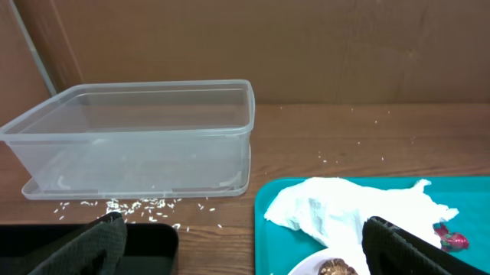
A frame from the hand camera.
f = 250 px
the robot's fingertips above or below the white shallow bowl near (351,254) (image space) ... above
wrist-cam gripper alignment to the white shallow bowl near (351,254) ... right: 10.2 centimeters and down: 13.5 centimeters
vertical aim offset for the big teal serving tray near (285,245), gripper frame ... down: 15.1 centimeters
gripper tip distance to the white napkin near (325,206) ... 19.3 centimeters
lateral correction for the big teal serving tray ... right
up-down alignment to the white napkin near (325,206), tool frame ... down: 10.9 centimeters
